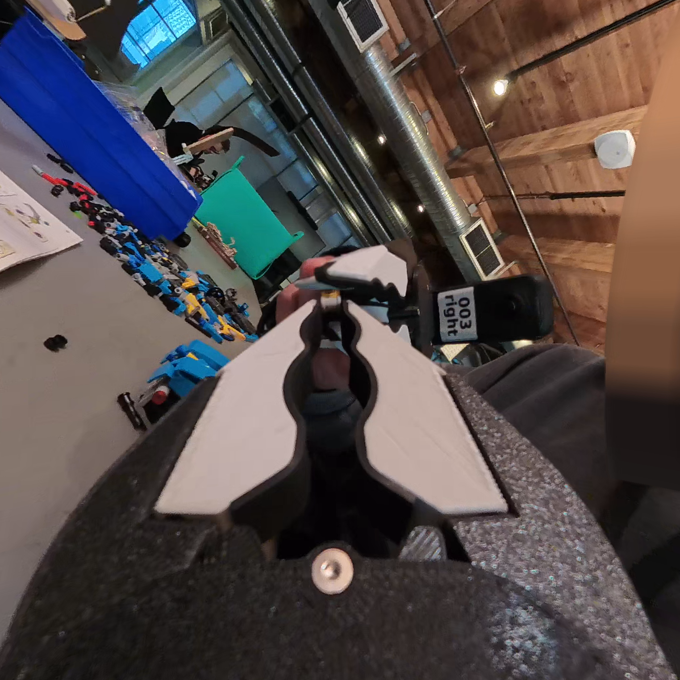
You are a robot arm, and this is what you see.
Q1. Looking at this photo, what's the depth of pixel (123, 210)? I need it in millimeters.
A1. 537

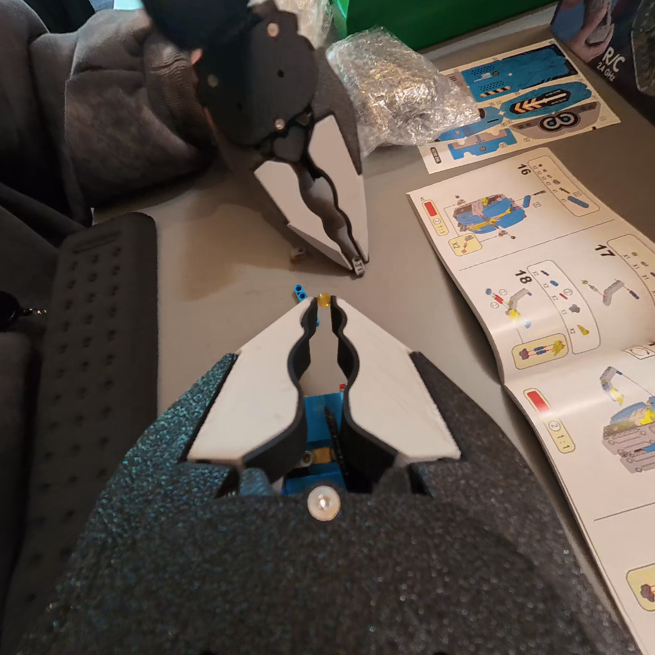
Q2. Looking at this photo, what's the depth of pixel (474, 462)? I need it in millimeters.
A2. 62

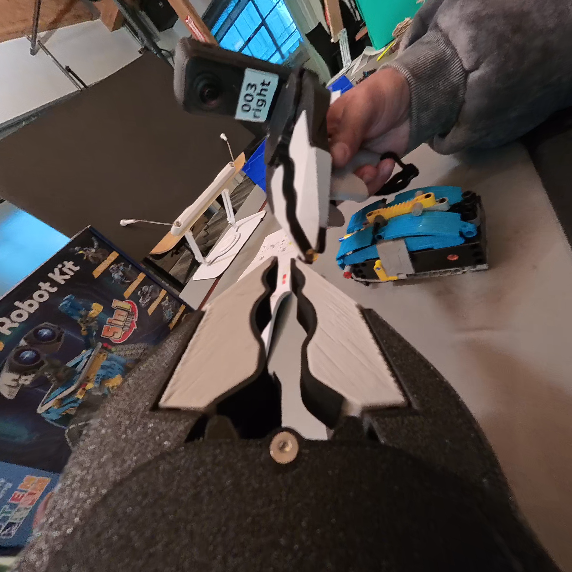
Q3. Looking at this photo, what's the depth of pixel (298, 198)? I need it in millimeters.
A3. 162

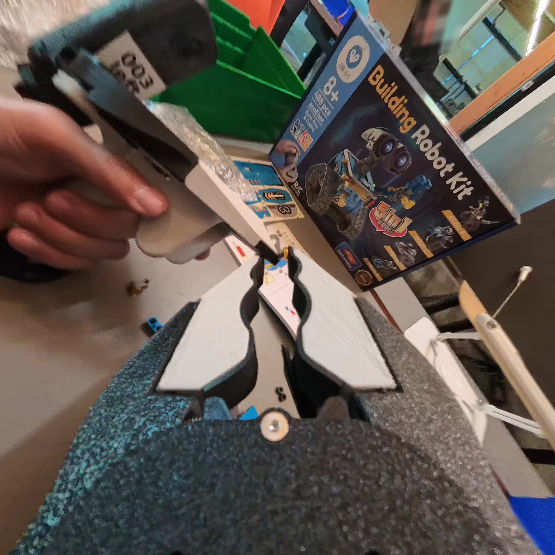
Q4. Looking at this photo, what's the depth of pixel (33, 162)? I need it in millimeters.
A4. 119

